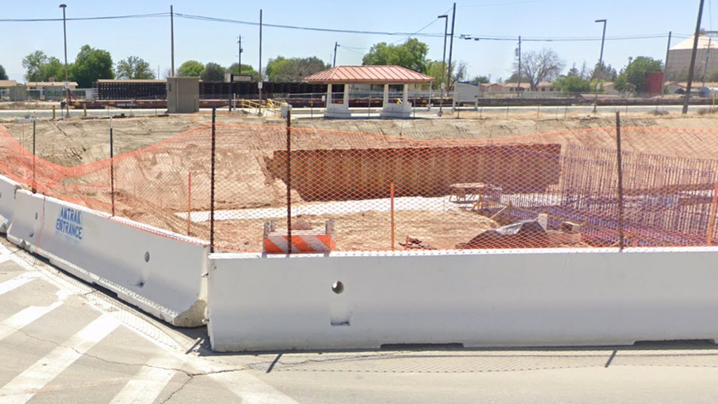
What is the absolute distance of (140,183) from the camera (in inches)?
850

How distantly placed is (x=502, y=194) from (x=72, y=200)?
473 inches

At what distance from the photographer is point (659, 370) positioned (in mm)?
6532

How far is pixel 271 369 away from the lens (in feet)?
21.3

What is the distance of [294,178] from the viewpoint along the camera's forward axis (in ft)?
77.8

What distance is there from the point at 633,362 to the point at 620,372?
0.35 meters

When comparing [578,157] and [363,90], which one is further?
[363,90]

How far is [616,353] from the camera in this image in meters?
6.97

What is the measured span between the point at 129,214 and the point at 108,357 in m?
8.94

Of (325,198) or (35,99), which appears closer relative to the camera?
(325,198)

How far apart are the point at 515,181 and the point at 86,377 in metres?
17.4

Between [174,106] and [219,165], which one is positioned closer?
[219,165]

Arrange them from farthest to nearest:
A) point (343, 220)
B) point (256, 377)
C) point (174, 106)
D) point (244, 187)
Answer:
point (174, 106), point (244, 187), point (343, 220), point (256, 377)

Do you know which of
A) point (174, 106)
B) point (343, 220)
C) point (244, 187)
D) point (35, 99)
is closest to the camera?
point (343, 220)

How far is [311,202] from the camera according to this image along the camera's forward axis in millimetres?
20662

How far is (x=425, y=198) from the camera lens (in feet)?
76.4

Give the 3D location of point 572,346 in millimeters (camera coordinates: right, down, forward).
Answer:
(2276, 1537, 7151)

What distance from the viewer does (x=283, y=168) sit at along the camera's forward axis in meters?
24.2

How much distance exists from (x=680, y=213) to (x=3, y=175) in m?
15.0

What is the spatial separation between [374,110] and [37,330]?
4260 centimetres

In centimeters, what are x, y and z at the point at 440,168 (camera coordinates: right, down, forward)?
(314, -127, 2567)

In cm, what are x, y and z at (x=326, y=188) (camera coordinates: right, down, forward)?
(-118, -48, 2414)

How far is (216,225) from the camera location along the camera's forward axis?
16681 mm
